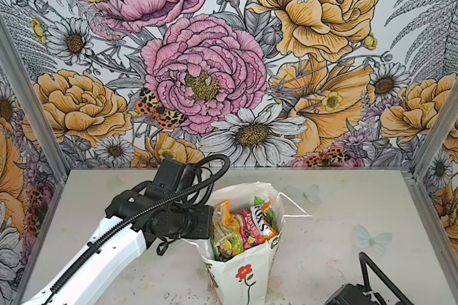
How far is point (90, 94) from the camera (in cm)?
104.2
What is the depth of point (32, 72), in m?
0.992
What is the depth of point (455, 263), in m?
1.076
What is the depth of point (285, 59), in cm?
98.3
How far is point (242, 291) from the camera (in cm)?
81.3
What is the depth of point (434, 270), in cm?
100.0
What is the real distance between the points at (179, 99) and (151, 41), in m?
0.179
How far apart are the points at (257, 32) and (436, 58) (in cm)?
48.4
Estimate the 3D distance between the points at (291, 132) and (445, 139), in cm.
46.9
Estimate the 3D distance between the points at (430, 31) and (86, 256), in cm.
95.9
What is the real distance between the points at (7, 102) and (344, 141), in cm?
97.2
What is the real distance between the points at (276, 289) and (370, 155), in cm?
59.0
